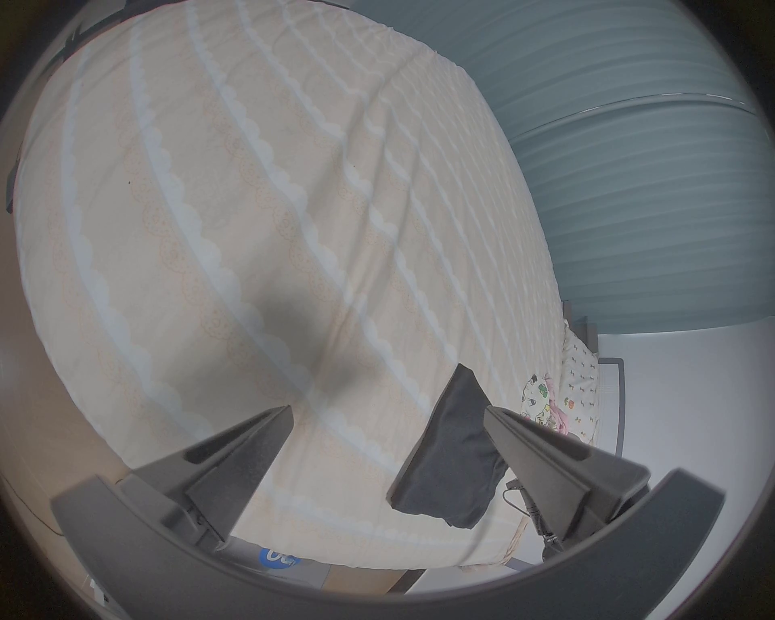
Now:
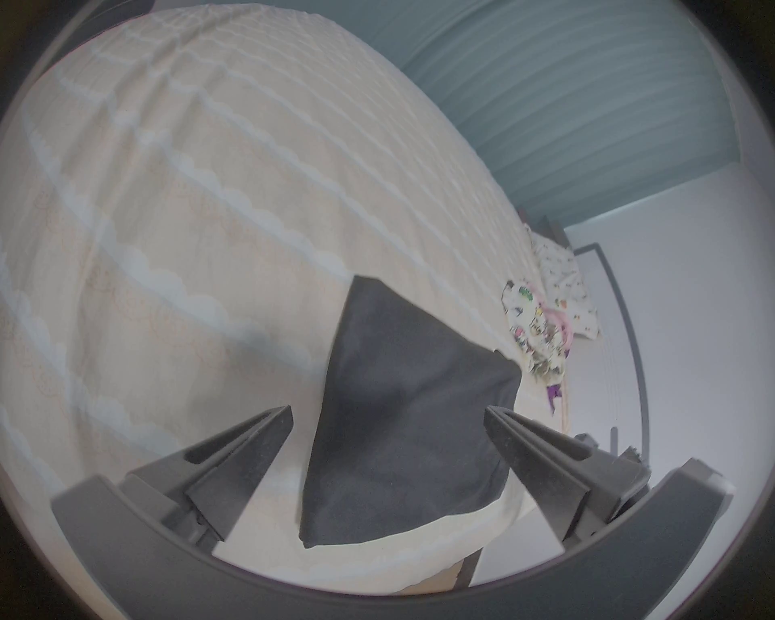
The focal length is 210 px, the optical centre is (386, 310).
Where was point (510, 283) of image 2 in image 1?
[534, 378]
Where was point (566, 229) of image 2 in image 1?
[600, 335]
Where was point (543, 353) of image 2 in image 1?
hidden
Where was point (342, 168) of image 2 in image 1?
[470, 281]
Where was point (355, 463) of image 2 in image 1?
[430, 467]
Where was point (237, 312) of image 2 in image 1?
[410, 373]
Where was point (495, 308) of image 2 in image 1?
[517, 396]
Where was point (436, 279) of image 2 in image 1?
[492, 369]
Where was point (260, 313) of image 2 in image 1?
[419, 376]
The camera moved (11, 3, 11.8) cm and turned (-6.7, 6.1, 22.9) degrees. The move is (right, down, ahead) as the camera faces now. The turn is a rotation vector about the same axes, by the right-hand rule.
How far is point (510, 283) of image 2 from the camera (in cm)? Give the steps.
Same point in image 1: (534, 378)
Lens distortion: too large to triangulate
Depth ≈ 47.4 cm
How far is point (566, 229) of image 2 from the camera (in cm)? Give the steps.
Same point in image 1: (600, 335)
Lens distortion: too large to triangulate
Depth ≈ 131.9 cm
